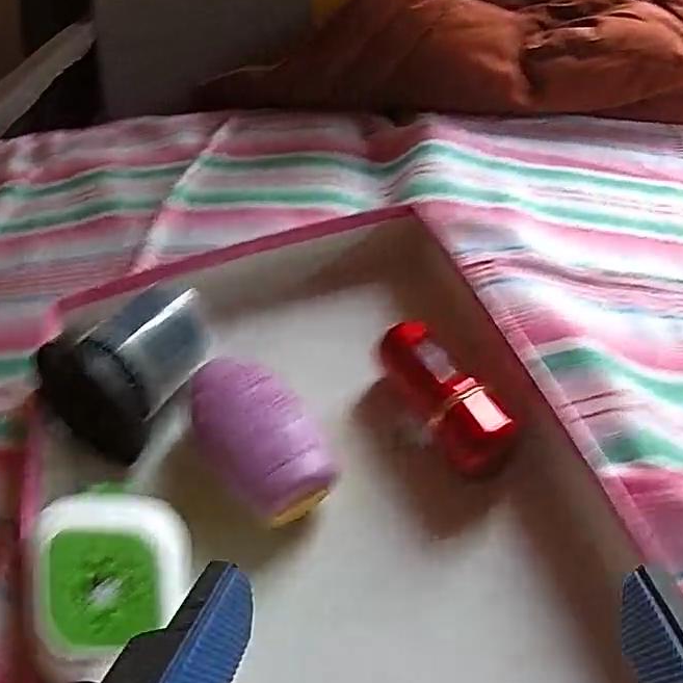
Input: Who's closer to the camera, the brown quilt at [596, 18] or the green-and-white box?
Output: green-and-white box
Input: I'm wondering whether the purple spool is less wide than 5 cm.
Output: yes
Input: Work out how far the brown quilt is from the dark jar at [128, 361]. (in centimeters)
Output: 43.9
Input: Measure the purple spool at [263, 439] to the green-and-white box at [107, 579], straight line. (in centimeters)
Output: 7.3
